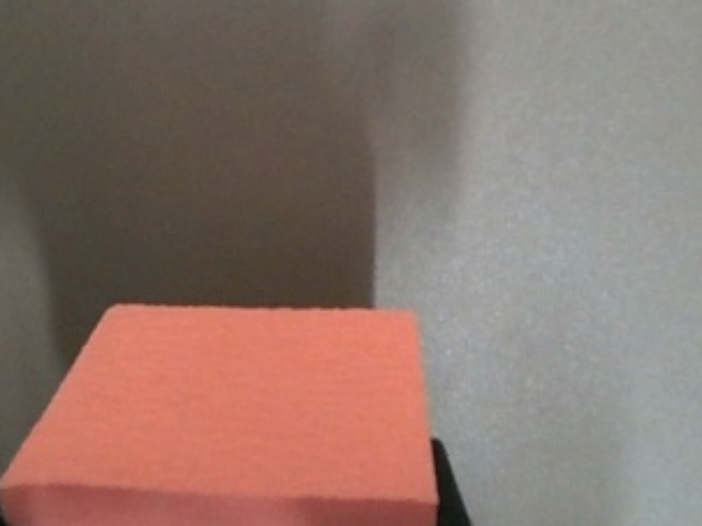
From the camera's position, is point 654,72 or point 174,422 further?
point 654,72

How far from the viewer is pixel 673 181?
19.5cm

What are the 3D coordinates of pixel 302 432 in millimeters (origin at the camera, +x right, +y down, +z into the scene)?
(-8, 25, 138)

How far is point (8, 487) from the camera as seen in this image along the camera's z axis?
124 millimetres

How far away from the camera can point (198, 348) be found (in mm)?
161

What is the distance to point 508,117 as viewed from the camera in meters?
0.189

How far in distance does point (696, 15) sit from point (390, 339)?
3.59 inches

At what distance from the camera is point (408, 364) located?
6.23 inches

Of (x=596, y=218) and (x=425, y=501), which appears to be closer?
(x=425, y=501)

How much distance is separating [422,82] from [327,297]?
0.173ft

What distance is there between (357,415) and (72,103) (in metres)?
0.093

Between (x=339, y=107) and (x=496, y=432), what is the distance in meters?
0.086

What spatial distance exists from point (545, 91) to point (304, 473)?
0.099 metres

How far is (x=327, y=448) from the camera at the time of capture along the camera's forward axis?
0.441 ft

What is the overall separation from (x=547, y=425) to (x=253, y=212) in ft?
0.279

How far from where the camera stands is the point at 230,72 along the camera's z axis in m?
0.184

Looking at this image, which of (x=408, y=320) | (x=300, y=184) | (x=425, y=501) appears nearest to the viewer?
(x=425, y=501)

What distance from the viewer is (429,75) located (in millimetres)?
185

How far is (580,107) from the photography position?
18.8 cm

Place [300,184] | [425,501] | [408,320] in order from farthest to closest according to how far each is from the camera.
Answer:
[300,184], [408,320], [425,501]

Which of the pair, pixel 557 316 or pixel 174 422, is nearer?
pixel 174 422

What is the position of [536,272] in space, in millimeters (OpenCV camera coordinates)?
(41, 2, 202)

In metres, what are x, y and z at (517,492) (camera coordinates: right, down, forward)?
(0.039, 0.054, 0.223)
